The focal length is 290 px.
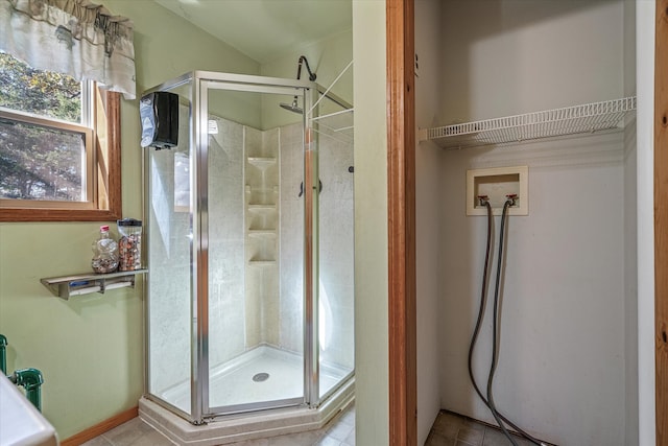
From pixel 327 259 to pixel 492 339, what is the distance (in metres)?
1.06

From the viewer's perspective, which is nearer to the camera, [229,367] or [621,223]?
[621,223]

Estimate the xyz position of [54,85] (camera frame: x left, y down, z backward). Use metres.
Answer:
(1.44, -0.71, -1.48)

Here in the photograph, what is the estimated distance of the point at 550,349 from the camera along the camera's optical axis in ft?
4.35

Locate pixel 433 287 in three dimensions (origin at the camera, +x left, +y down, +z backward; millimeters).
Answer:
(-508, 330, -1464)

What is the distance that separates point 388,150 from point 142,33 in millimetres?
1798

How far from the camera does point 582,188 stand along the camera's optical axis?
4.13 feet

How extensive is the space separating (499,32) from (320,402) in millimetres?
2183

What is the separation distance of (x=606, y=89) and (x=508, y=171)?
469 mm

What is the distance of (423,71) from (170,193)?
1.58 m

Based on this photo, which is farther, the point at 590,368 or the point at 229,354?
the point at 229,354

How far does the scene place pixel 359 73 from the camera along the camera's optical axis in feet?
3.40

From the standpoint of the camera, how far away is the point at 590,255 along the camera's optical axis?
1249 mm

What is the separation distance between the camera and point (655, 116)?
0.69 metres

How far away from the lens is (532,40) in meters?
1.34

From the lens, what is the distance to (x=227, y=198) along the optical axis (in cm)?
212

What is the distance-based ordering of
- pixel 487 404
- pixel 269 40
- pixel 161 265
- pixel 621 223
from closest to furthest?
pixel 621 223 < pixel 487 404 < pixel 161 265 < pixel 269 40

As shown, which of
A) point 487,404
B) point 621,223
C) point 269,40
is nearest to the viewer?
point 621,223

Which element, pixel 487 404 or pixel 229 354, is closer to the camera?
pixel 487 404

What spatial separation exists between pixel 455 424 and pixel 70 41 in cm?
269

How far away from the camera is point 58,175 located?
149 centimetres

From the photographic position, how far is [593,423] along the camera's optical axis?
1245mm

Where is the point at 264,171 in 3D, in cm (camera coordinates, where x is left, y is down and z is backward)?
(56, -41, -232)
